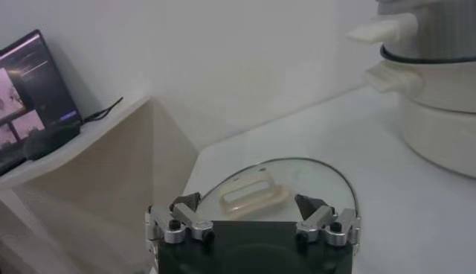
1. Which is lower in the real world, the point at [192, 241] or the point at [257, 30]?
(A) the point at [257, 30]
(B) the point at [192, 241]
B
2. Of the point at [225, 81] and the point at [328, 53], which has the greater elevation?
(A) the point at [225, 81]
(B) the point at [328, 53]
A
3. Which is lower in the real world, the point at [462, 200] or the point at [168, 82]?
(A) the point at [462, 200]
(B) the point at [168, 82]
A
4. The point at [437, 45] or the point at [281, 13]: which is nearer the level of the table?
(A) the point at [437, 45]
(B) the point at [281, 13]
A
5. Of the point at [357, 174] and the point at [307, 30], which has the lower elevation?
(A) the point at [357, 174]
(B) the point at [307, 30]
A
